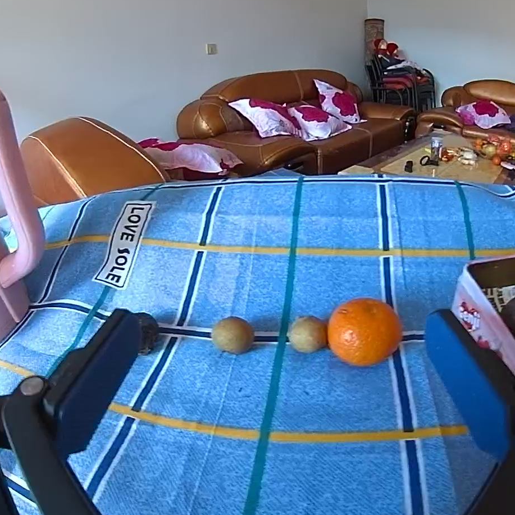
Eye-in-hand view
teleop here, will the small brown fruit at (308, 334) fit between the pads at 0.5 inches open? no
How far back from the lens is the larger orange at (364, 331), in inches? 7.5 inches
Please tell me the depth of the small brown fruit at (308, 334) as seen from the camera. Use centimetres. 20.7 centimetres
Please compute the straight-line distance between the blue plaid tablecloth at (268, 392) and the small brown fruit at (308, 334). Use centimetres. 4.5 centimetres
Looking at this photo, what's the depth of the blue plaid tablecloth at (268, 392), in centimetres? 18.6 centimetres
